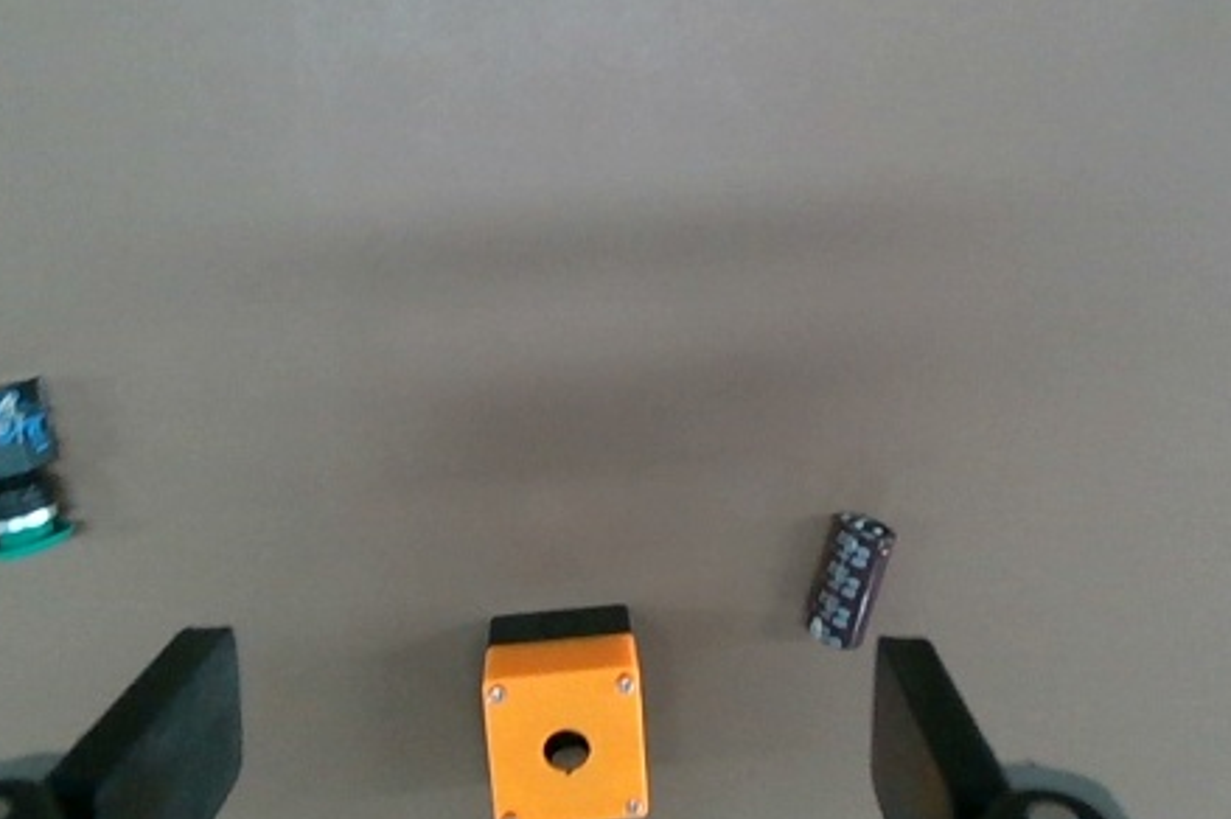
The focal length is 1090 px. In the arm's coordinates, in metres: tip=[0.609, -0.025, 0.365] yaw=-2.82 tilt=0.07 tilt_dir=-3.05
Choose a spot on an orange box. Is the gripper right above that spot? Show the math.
Orange box: at (559, 671)
Spot straight below the gripper: (555, 292)
Offset right in the picture ≈ -0.003 m
Offset up in the picture ≈ -0.168 m
Picture right, in the arm's axes = (cos(yaw), sin(yaw)) = (cos(-2.82), sin(-2.82)) = (-0.949, -0.316)
Picture up, in the arm's axes = (-sin(yaw), cos(yaw)) = (0.316, -0.949)
Move = offset right · picture right + offset up · picture up = -0.003 · (-0.949, -0.316) + (-0.168) · (0.316, -0.949) = (-0.050, 0.160) m
Goal = tip + move = (0.609, -0.025) + (-0.050, 0.160) = (0.559, 0.135) m
Distance to move = √((-0.050)² + 0.160²) = 0.168 m
Lined up (within 0.02 m)? 0.168 ≥ 0.02, so no
